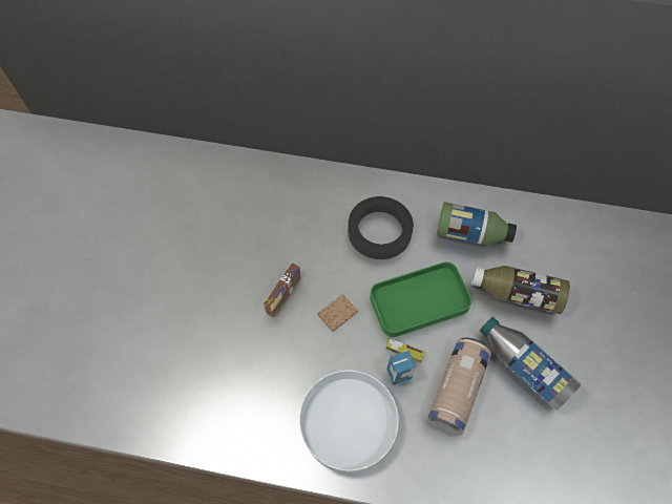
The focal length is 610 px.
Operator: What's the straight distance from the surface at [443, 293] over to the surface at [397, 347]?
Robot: 12 cm.
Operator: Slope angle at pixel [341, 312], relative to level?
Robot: 0°.
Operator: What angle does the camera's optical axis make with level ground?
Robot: 62°.
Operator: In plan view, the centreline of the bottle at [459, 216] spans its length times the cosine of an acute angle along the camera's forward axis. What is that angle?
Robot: 76°.
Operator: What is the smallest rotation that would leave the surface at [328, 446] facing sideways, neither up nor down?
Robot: 90°.
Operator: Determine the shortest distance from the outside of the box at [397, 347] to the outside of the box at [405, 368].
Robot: 1 cm.
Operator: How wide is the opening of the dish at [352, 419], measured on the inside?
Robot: 14 cm.
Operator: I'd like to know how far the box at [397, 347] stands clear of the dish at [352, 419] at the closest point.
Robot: 6 cm.
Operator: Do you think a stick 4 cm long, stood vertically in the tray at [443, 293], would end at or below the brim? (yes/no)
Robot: No.
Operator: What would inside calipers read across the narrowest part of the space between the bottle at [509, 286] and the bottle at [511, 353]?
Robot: 4 cm.
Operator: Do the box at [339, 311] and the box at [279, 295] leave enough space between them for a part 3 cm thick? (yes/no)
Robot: Yes.
